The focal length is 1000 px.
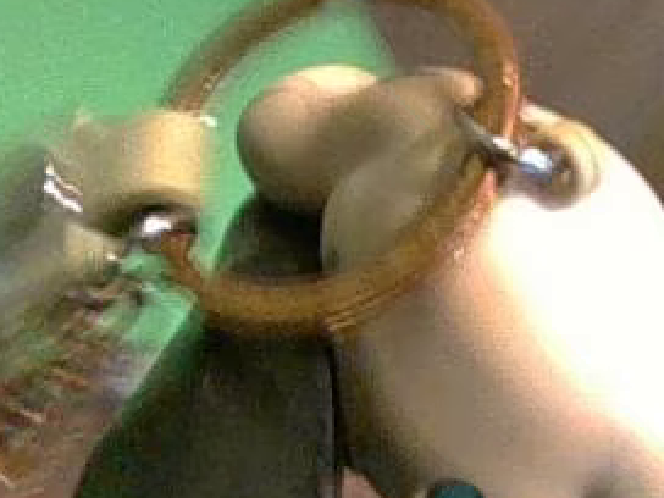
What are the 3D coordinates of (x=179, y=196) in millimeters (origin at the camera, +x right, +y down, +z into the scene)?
(-13, -5, 88)

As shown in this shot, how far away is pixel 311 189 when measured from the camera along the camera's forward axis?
80 mm

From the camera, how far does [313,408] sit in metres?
0.066

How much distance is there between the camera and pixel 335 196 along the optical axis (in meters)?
0.076

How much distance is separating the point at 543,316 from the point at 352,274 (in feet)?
0.043

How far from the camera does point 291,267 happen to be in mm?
76

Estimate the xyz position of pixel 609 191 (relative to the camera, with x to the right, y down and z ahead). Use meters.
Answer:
(0.019, -0.004, 0.068)

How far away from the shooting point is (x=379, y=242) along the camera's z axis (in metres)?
0.067

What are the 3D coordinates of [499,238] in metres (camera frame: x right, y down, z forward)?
(0.011, -0.001, 0.065)

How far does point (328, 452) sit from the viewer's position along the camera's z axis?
2.58 inches

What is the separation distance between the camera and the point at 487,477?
0.211 ft

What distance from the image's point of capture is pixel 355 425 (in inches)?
2.79

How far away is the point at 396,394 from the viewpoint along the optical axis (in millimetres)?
66
